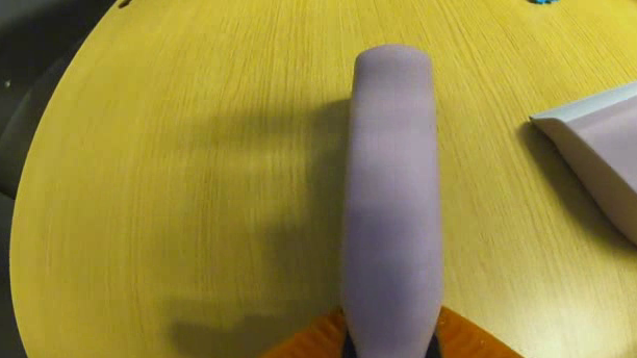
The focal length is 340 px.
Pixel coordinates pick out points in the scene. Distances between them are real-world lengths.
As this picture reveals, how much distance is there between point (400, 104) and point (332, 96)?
85 mm

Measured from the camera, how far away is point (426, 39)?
0.214m

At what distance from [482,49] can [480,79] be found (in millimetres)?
36

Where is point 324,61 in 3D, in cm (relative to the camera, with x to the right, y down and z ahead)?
(0.1, -9.2, 22.0)

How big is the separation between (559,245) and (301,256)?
0.435ft

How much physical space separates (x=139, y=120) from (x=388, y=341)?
24.2cm

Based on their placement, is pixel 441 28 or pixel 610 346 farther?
pixel 441 28

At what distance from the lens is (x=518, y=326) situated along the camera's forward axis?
0.403 ft

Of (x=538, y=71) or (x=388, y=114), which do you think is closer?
(x=388, y=114)

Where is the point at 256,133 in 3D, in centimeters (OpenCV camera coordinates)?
(-3.9, -3.1, 20.3)

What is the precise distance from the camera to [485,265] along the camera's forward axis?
14.1cm

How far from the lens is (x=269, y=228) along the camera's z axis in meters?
0.173

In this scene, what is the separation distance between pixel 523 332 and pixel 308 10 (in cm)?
30.2

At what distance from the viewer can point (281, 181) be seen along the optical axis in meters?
0.184

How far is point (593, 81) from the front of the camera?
0.169 m

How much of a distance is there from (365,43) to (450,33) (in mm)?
65

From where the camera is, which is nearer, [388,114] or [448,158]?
[388,114]

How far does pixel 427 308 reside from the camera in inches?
3.91

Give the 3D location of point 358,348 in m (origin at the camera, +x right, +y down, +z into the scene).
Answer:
(0.010, 0.066, 0.101)

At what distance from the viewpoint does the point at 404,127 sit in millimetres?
122

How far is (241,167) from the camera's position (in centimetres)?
19.4
